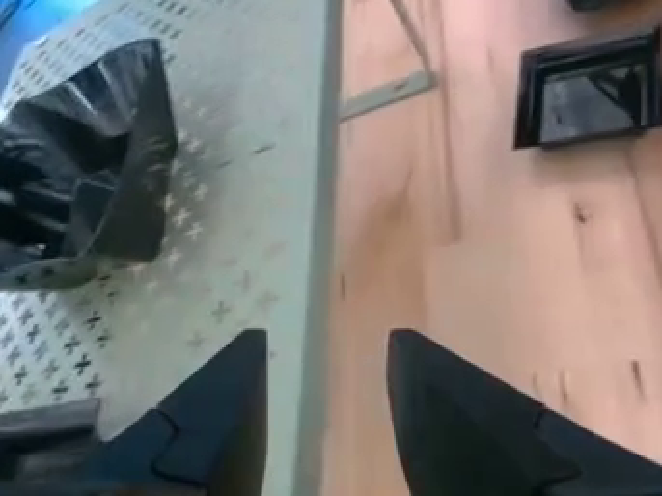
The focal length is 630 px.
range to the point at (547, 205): 29.7 centimetres.
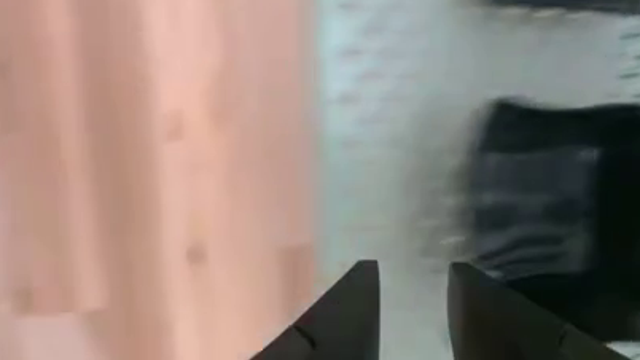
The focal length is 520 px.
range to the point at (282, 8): 31.1 centimetres.
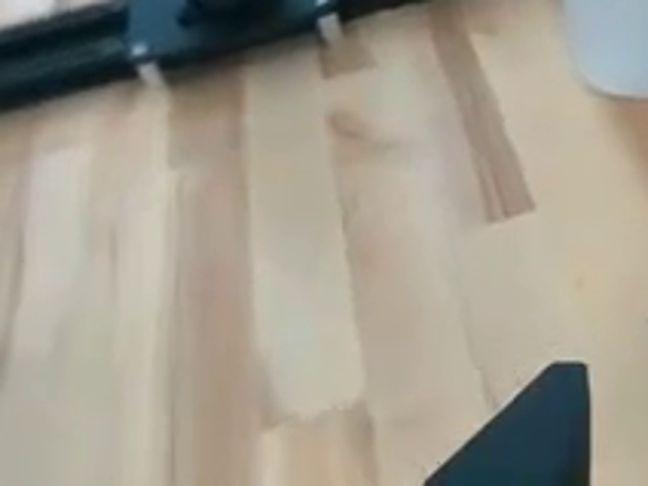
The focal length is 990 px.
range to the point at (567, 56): 52.2 centimetres.
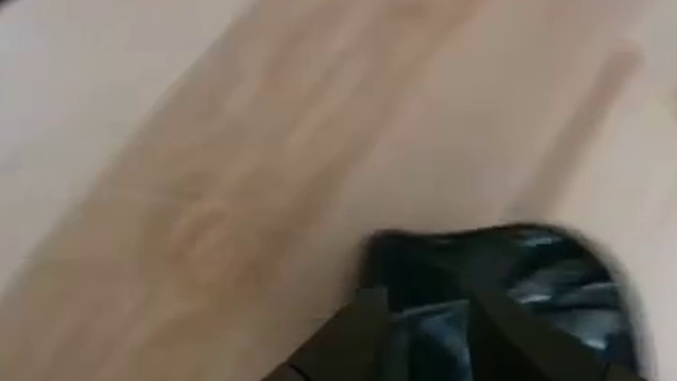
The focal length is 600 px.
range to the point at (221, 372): 14.9 centimetres.
